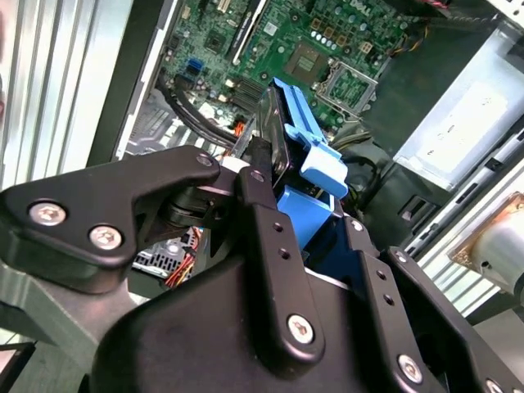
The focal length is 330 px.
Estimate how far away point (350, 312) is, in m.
0.084
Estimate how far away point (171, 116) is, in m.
0.422
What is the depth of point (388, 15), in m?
0.375
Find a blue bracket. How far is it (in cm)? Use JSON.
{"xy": [322, 169], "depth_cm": 12.9}
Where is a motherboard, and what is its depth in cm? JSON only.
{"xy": [328, 48], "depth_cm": 39.2}
